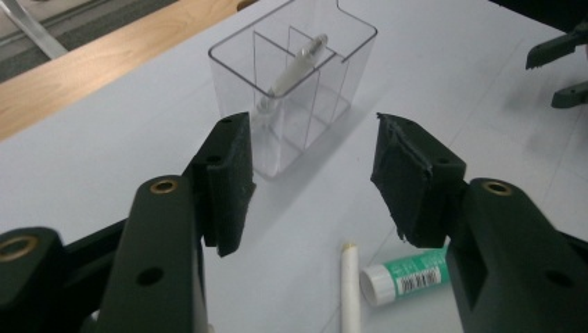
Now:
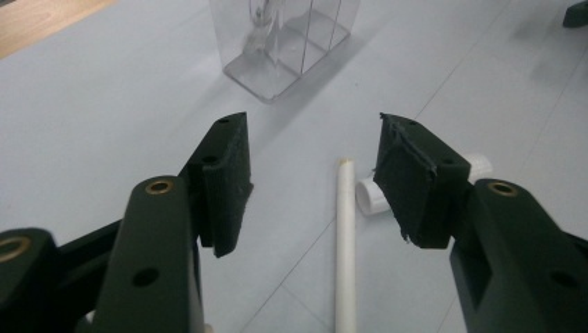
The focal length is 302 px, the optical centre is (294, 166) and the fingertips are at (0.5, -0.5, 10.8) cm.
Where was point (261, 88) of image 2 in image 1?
[264, 165]
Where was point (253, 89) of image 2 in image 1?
[256, 167]
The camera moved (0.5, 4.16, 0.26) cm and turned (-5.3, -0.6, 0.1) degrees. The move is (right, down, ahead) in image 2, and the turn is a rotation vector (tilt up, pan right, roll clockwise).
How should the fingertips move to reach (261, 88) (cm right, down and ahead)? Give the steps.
In image 1: (264, 165)
Lens distortion: small
Without the rotation = (264, 165) rotated by (5.3, 0.6, -0.1) degrees = (267, 137)
Disparity in y = 137 − 88 = 49 px
Pixels from centre = 137 − 166 = -29 px
Depth = (focal length × move down − pixels from centre × move ahead) / disparity = (302 × 4.16 − (-29) × 0.26) / 49 = (1256.32 − (-7.54)) / 49 = 1263.86 / 49 = 25.8 cm
Right of the camera = (x − centre x) × depth / focal length = (261 − 294) × 25.8 / 302 = -2.8 cm
Down from the camera = (y − centre y) × depth / focal length = (88 − 166) × 25.8 / 302 = -6.7 cm
Offset = (right, down, depth) − fingertips = (-2.8, -6.7, 25.8) − (0.5, -0.5, 10.8) = (-3.3, -6.2, 15.0) cm
If I closed now, would that point be between the fingertips? no
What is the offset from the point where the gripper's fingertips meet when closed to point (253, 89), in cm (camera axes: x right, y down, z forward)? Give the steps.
In image 1: (256, 167)
Lens distortion: small
Without the rotation = (256, 167) rotated by (5.3, 0.6, -0.1) degrees = (259, 139)
Disparity in y = 139 − 89 = 50 px
Pixels from centre = 139 − 166 = -27 px
Depth = (focal length × move down − pixels from centre × move ahead) / disparity = (302 × 4.16 − (-27) × 0.26) / 50 = (1256.32 − (-7.02)) / 50 = 1263.34 / 50 = 25.3 cm
Right of the camera = (x − centre x) × depth / focal length = (253 − 294) × 25.3 / 302 = -3.4 cm
Down from the camera = (y − centre y) × depth / focal length = (89 − 166) × 25.3 / 302 = -6.5 cm
Offset = (right, down, depth) − fingertips = (-3.4, -6.5, 25.3) − (0.5, -0.5, 10.8) = (-3.9, -6.0, 14.5) cm
If I closed now, would that point be between the fingertips? no
